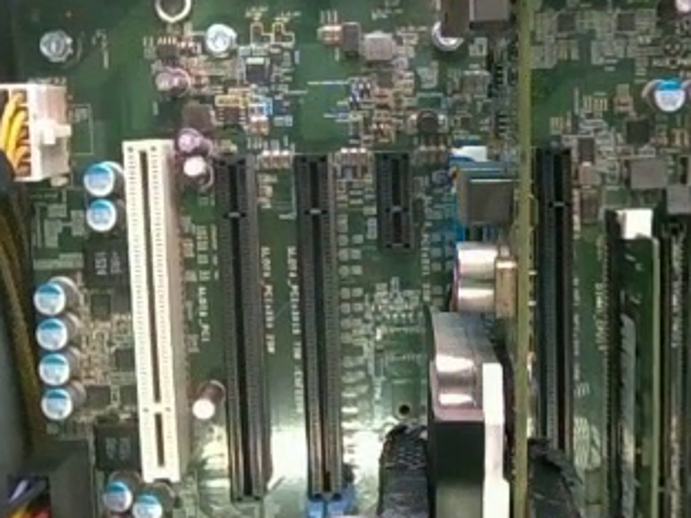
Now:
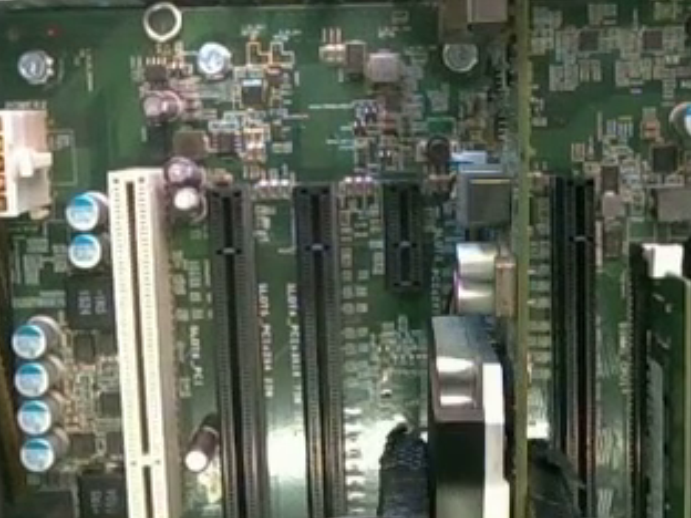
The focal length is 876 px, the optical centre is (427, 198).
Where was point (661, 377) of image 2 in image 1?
[633, 331]
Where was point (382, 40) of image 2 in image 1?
[375, 22]
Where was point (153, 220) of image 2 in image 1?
[165, 186]
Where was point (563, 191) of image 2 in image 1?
[542, 161]
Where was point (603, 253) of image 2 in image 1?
[581, 219]
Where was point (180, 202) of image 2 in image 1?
[189, 170]
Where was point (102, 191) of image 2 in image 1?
[117, 160]
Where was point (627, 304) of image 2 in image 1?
[603, 266]
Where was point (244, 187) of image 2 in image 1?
[248, 156]
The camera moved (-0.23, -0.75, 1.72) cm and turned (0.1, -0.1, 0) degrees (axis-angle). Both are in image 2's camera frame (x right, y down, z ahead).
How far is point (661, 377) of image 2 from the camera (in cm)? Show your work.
Same point in image 1: (633, 331)
Lens distortion: small
Without the rotation = (633, 331) rotated by (-0.1, 0.1, 0) degrees = (635, 333)
Shift in y = 333 − 377 = -44 px
Pixels from centre = 333 − 198 = 135 px
Depth = (focal length × move down − pixels from centre × move ahead) ÷ shift = (876 × (-0.75) − 135 × 1.72) ÷ (-44) = (-657 − 232.2) ÷ (-44) = -889.2 ÷ (-44) = 20.2 cm
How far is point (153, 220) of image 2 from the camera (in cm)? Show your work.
Same point in image 1: (165, 186)
Lens distortion: small
Without the rotation = (165, 186) rotated by (-0.1, 0.1, 0) degrees = (167, 188)
Shift in y = 188 − 220 = -32 px
Pixels from centre = 188 − 198 = -10 px
Depth = (focal length × move down − pixels from centre × move ahead) ÷ shift = (876 × (-0.75) − (-10) × 1.72) ÷ (-32) = (-657 − (-17.2)) ÷ (-32) = -639.8 ÷ (-32) = 20.0 cm
